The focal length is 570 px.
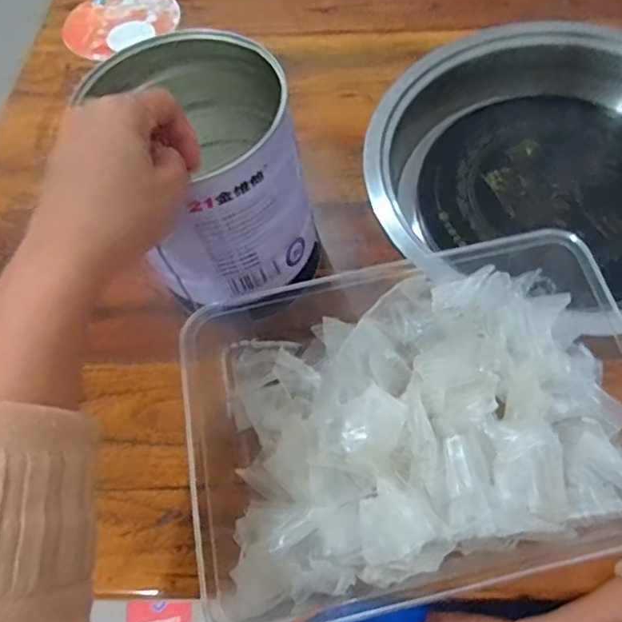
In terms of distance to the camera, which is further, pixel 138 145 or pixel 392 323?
pixel 392 323

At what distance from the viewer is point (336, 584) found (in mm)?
345

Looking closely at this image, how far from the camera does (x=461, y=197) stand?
58.4cm

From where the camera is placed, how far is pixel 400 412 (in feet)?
1.26

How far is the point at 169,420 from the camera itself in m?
0.46

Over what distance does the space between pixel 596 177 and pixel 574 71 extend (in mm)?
145

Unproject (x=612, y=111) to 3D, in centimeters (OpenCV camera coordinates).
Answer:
(35.1, -23.1, 63.1)

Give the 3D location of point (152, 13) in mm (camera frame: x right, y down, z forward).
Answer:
(-188, -358, 735)

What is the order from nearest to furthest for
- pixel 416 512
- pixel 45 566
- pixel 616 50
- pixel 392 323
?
pixel 45 566, pixel 416 512, pixel 392 323, pixel 616 50

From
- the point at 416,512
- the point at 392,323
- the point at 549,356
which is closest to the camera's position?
the point at 416,512

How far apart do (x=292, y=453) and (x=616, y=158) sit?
0.47 metres

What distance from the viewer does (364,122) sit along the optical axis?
0.59 m

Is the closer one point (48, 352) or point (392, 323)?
point (48, 352)

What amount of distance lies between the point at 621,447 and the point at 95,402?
15.67 inches

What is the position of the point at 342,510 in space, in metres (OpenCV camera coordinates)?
(0.022, 0.131, 0.367)

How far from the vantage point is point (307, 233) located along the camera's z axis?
0.46 meters

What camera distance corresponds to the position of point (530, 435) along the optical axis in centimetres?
36.4

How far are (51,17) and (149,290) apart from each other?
0.46 meters

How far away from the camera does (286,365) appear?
44.4cm

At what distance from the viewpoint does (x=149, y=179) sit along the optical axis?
1.009 feet

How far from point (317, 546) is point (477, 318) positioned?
195 mm

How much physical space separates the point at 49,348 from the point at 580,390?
32.9cm

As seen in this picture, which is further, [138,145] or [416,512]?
[416,512]
